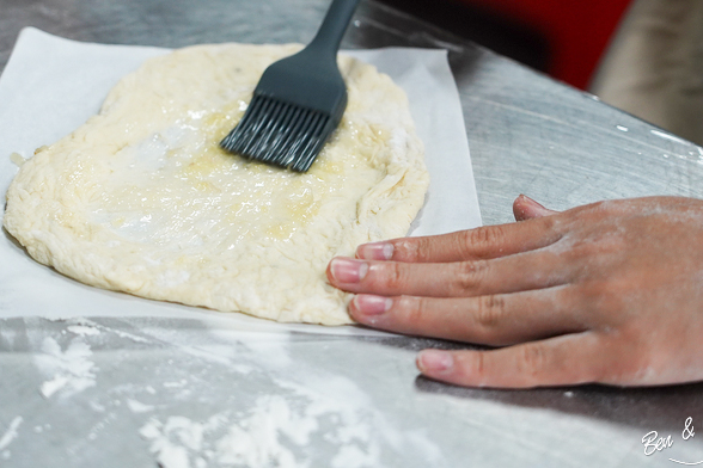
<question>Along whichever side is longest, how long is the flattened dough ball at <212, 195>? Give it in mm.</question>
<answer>164 millimetres</answer>
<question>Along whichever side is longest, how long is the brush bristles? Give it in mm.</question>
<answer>41 millimetres</answer>
